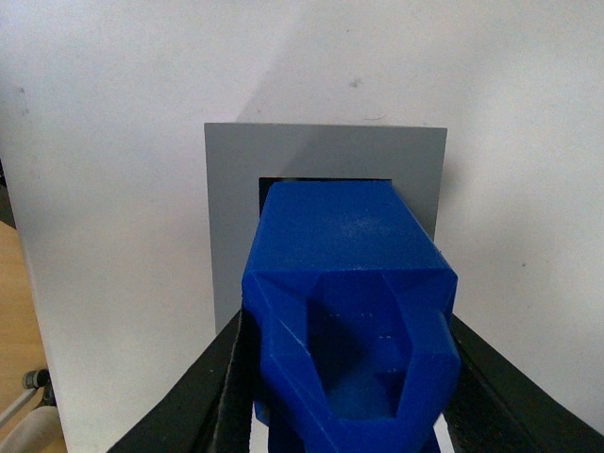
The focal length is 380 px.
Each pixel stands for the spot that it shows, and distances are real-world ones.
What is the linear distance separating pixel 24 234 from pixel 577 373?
1.283 feet

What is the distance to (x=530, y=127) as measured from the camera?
22.6 cm

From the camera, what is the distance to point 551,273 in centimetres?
25.7

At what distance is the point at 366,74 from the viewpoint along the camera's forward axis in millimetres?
207

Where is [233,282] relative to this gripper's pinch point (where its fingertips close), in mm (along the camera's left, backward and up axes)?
(34, -45, 3)

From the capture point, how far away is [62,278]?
0.751ft

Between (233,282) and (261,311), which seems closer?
(261,311)

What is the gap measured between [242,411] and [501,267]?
0.741 feet

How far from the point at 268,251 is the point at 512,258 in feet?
0.74

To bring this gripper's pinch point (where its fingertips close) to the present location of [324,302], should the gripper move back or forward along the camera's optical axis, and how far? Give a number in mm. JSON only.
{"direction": "back", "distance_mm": 23}

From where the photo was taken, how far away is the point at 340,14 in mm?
199

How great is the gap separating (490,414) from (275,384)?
0.04 meters

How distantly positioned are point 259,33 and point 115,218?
13.3 cm

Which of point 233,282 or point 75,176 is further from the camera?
point 75,176

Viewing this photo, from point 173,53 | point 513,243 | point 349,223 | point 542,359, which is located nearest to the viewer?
point 349,223

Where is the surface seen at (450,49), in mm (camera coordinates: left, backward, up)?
(-82, -207, 101)

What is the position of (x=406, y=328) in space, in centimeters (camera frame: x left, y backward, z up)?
(-1.9, -6.9, -1.8)

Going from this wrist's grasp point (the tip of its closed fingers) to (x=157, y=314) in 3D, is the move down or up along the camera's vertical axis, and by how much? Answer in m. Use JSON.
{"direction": "down", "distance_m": 0.031}

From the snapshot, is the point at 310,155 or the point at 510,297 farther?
the point at 510,297

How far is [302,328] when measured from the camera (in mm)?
69

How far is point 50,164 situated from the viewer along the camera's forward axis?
0.692 feet

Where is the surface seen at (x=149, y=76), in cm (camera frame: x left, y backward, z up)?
(8.3, -20.2, 8.3)

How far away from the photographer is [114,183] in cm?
21.6

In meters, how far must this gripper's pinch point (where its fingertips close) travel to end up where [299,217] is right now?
0.03

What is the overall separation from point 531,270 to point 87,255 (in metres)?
0.29

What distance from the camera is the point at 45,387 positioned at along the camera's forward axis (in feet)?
3.81

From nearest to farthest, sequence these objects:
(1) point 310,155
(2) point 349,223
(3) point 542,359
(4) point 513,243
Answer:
(2) point 349,223 → (1) point 310,155 → (4) point 513,243 → (3) point 542,359
